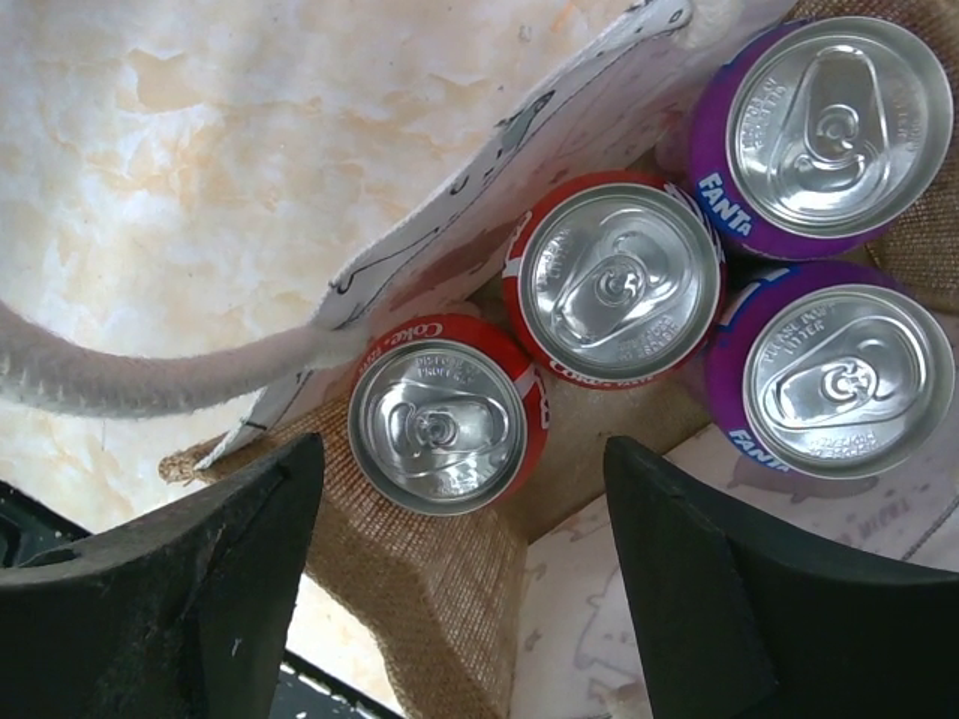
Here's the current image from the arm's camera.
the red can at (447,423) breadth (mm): 60
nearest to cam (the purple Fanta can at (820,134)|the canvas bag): purple Fanta can
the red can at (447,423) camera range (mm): 171
